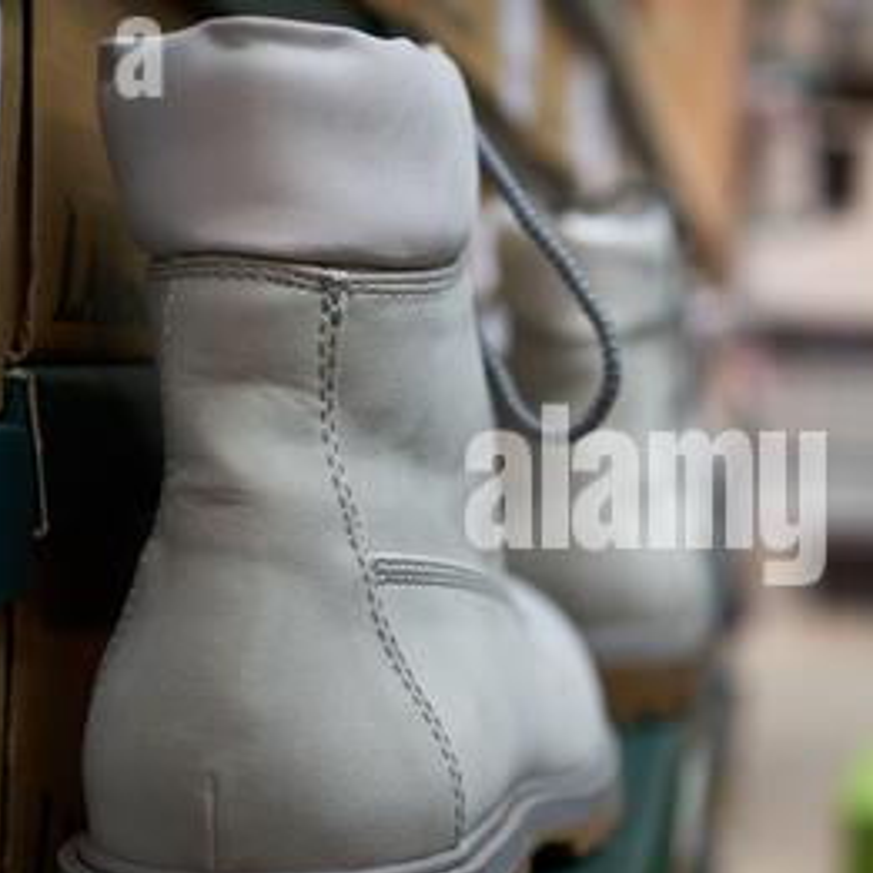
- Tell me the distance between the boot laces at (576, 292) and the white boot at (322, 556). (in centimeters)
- Approx. 9.6 cm
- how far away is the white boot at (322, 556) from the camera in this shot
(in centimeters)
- Approx. 43.1 cm
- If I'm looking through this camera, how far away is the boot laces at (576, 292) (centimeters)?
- Approx. 49.2 cm
